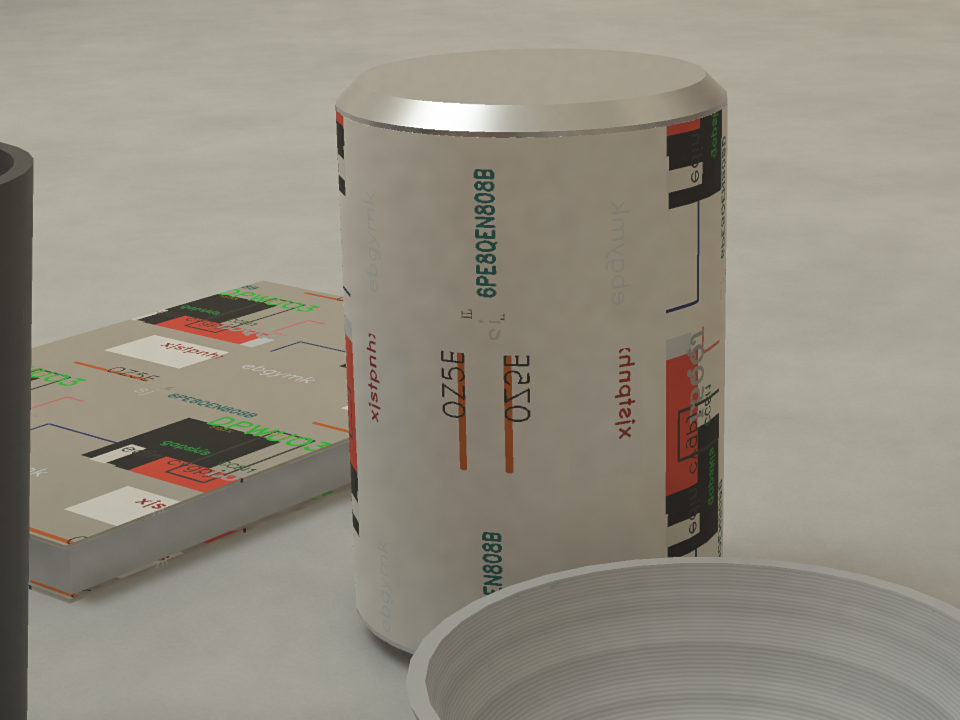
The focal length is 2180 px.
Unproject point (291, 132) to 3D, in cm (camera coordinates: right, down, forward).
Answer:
(-8.3, -10.0, 95.9)

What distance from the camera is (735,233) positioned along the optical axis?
75.8 cm

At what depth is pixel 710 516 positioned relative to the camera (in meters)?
0.419

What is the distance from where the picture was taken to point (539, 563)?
0.400 m

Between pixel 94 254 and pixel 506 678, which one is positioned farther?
pixel 94 254

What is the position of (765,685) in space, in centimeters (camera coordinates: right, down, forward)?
(4.9, 5.6, 37.8)

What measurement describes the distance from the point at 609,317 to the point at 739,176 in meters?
0.471

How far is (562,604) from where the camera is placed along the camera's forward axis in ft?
1.239

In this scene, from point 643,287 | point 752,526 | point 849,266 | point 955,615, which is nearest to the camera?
point 955,615

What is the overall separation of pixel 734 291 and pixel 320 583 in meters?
0.258

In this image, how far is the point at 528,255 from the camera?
38.4cm

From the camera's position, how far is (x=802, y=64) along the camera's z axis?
3.638 feet

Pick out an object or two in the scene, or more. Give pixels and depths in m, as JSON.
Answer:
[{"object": "can", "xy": [529, 321], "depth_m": 0.387}]

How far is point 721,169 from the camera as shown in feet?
1.325

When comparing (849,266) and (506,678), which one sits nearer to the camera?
(506,678)

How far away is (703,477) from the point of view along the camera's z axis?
0.414 metres

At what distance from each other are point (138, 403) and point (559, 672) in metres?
0.199

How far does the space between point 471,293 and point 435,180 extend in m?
0.021
